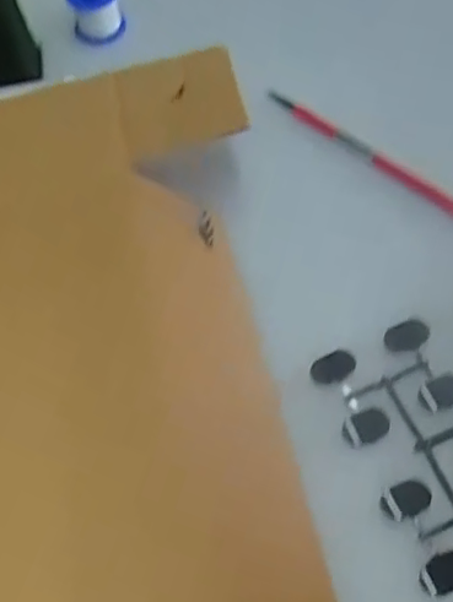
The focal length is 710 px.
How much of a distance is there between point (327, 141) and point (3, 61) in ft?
0.56

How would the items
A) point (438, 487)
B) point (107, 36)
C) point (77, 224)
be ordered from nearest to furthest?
point (438, 487) → point (77, 224) → point (107, 36)

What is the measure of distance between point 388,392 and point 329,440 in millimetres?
32

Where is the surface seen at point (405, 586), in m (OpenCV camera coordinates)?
(0.065, 0.103, 0.254)

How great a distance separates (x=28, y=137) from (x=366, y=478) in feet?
0.66

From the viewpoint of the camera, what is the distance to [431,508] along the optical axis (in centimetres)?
26.5

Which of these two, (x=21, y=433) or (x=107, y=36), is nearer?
(x=21, y=433)

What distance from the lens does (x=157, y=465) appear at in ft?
1.02

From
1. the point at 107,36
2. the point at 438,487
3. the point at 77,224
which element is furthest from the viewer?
the point at 107,36

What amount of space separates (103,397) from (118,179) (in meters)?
0.10

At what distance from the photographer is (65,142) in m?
0.31

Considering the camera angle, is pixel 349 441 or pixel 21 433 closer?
pixel 349 441

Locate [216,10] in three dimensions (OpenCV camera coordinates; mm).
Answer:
(-6, -186, 458)

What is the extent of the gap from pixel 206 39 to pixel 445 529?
351mm

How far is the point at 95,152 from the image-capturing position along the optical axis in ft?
1.01

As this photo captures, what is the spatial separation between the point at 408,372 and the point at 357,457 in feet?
0.14

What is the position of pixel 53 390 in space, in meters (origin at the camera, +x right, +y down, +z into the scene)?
(-0.076, 0.040, 0.314)

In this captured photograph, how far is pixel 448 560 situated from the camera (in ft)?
0.84

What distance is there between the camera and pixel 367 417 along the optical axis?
283mm

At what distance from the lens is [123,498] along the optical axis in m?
0.31

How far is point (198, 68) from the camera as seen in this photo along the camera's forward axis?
1.028 feet

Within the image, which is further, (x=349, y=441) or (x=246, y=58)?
(x=246, y=58)

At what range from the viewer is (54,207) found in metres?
0.31
